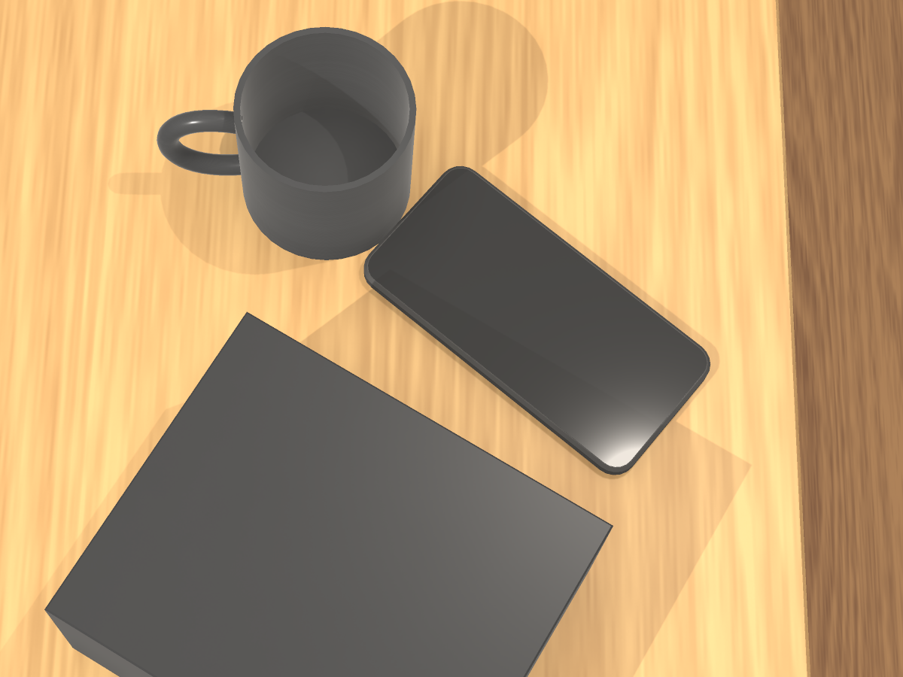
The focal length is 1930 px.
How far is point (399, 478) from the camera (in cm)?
79.3
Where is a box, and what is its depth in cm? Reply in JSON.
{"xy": [321, 538], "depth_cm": 78.3}
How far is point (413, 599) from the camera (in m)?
0.78
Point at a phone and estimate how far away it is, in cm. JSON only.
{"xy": [537, 319], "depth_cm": 90.3}
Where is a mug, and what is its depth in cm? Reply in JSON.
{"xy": [314, 136], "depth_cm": 93.3}
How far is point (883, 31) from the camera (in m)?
2.02
